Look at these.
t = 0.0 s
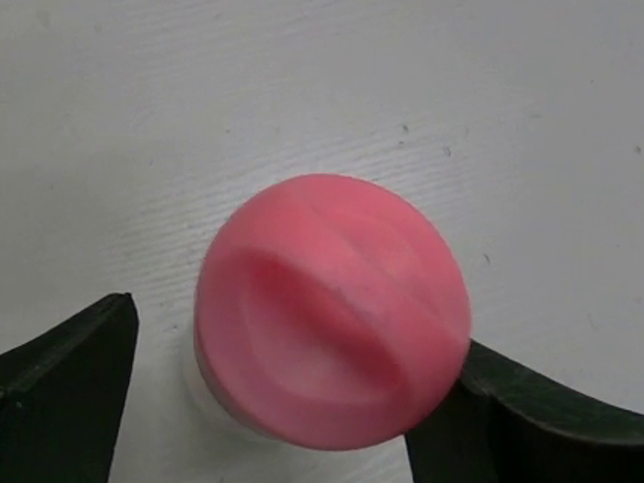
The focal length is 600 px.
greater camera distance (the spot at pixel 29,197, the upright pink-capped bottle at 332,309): The spot at pixel 29,197
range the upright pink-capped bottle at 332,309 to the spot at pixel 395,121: 0.169 m
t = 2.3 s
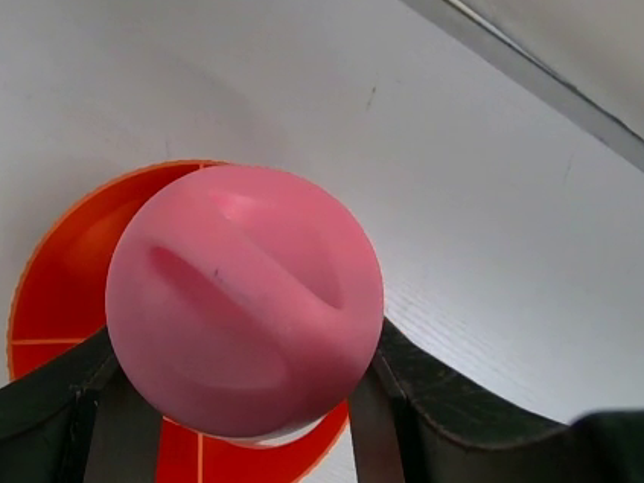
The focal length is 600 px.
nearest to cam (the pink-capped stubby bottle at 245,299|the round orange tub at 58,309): The pink-capped stubby bottle
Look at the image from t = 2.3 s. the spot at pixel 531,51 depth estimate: 0.420 m
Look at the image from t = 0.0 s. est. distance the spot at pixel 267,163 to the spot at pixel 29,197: 0.083 m
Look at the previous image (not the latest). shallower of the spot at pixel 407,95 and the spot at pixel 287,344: The spot at pixel 287,344
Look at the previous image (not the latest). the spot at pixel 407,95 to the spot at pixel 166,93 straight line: 0.093 m
